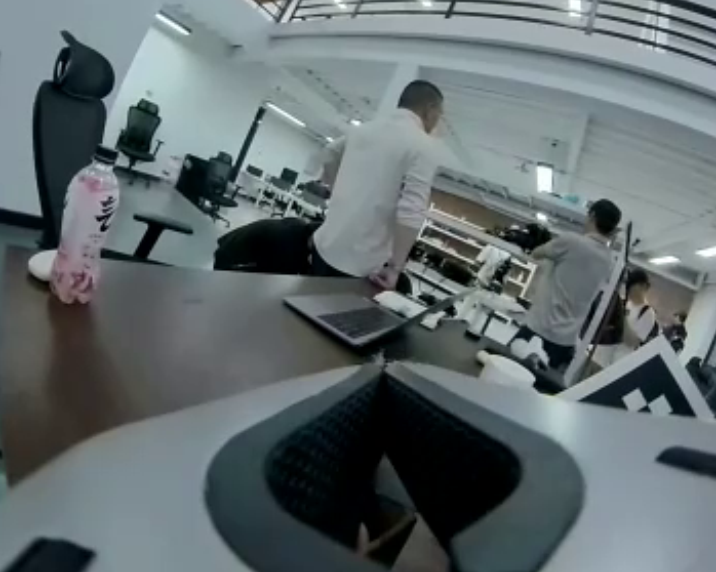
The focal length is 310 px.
The distance from the camera to the spot at <598, 316> is 6 feet.
Looking through the camera, the spot at <325, 105> is about 15 feet away.
A straight line from the spot at <200, 109> to the spot at <333, 179> would be 13 feet long.
Of the spot at <206, 208> and the spot at <333, 179>, the shallower in depth is the spot at <333, 179>.
From where the picture was taken, the spot at <661, 158> is about 7 feet away.
